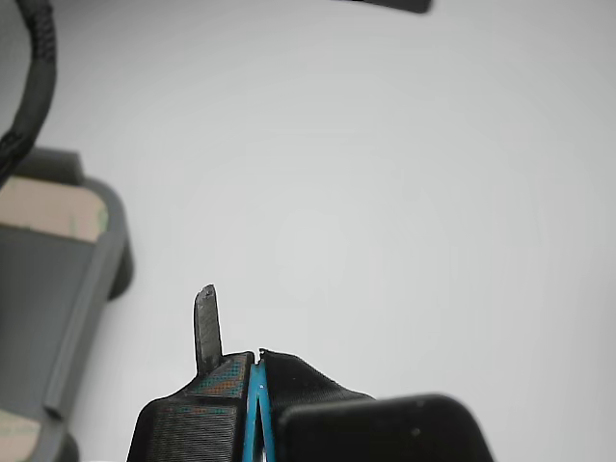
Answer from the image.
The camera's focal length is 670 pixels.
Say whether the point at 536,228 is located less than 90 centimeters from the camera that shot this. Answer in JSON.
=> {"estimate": true}
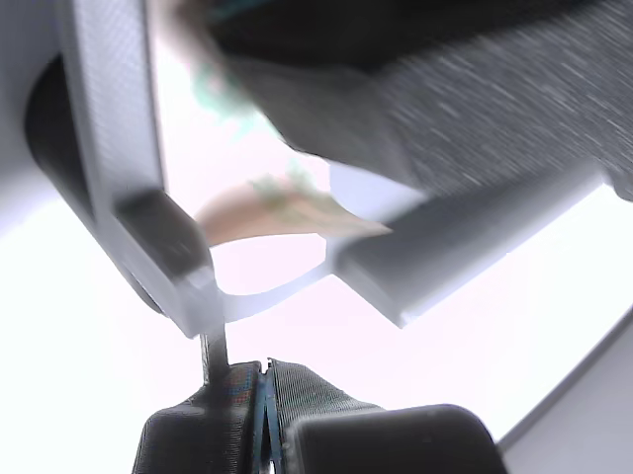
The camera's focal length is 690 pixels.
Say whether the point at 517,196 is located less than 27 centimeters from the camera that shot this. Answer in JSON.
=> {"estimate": true}
